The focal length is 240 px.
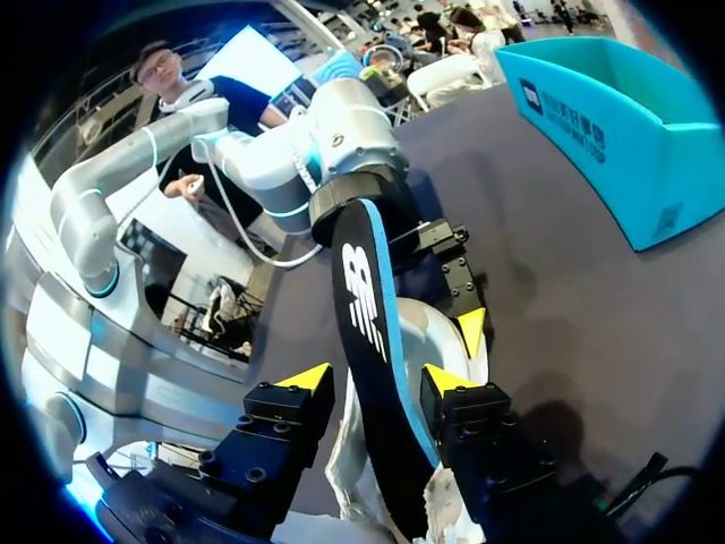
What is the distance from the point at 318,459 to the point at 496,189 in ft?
1.36

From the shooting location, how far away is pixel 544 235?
0.21 m

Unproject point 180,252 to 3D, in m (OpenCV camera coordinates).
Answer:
(-2.071, -0.277, 1.847)

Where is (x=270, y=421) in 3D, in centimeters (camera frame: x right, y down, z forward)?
(-3.8, 5.0, 6.6)

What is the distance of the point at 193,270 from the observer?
2.26 m

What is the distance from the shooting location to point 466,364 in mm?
134

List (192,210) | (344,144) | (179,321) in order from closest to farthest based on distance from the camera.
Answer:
(344,144) → (179,321) → (192,210)

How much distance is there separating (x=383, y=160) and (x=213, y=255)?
3.12 meters

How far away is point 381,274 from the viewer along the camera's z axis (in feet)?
0.33

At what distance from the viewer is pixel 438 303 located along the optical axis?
25.1cm

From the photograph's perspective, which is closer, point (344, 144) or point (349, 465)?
point (349, 465)

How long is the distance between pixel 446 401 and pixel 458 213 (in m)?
0.27

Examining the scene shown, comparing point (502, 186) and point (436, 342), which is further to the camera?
point (502, 186)

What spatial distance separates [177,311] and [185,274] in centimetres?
45.2

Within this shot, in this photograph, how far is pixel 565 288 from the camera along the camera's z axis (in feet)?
0.56

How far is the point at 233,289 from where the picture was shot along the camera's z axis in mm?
1840

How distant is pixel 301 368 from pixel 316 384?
26.5cm

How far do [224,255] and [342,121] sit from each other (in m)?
3.13

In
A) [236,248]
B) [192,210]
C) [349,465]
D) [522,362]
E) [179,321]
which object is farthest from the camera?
[236,248]

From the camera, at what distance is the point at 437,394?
0.284ft

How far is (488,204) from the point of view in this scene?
0.894 feet

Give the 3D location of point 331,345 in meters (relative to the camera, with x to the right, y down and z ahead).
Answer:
(-0.065, 0.091, 0.312)

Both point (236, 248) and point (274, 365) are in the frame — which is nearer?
point (274, 365)
